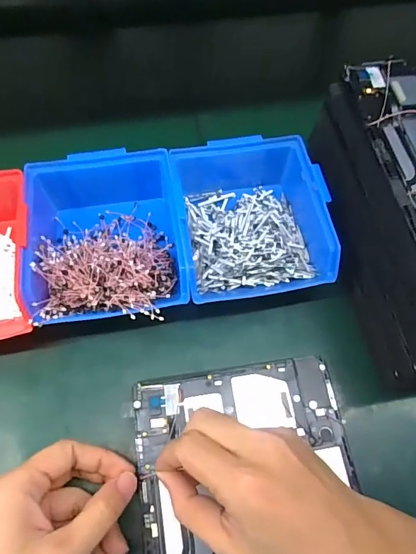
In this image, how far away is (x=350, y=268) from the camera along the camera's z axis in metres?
0.367

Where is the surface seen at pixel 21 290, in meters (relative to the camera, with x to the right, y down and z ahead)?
(-0.136, 0.010, 0.295)

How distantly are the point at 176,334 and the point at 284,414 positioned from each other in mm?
111

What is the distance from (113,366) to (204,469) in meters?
0.139

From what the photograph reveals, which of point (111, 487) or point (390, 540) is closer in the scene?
point (390, 540)

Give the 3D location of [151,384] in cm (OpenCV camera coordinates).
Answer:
(-4.2, 8.1, 30.5)

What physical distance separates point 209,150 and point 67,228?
151 mm

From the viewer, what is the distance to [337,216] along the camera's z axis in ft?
1.212

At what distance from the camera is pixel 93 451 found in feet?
0.904

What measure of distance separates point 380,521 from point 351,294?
0.612 feet

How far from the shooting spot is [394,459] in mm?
317

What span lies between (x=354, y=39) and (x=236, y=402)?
685 millimetres

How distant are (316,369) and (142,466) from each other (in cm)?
14.7

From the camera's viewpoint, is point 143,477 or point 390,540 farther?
point 143,477

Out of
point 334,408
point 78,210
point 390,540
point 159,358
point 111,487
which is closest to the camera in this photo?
point 390,540

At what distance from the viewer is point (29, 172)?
335 mm

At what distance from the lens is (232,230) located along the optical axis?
0.375 metres

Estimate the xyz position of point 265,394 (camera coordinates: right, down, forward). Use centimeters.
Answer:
(4.4, 9.0, 30.8)

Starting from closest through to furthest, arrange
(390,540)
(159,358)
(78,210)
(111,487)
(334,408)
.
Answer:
1. (390,540)
2. (111,487)
3. (334,408)
4. (159,358)
5. (78,210)

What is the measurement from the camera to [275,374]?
315 millimetres

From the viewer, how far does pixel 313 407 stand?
302 millimetres

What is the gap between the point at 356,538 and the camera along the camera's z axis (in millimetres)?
225

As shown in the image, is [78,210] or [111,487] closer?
[111,487]
